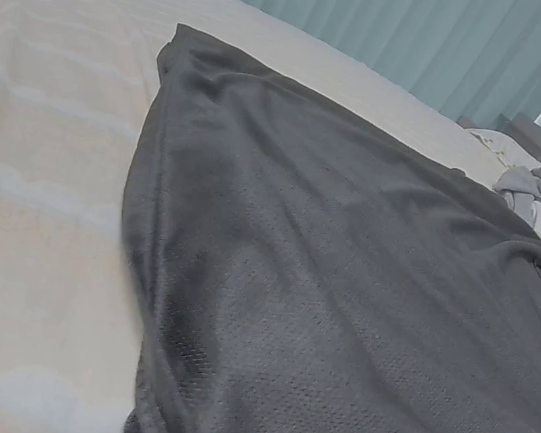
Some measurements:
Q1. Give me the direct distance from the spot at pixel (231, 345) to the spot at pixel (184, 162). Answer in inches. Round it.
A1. approximately 4 in

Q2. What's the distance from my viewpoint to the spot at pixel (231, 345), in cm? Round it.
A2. approximately 11 cm

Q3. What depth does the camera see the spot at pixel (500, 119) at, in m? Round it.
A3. approximately 1.77 m

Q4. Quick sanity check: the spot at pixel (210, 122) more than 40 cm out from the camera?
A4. no

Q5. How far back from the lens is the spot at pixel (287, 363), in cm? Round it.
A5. approximately 12 cm

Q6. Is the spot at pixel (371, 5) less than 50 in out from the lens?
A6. no

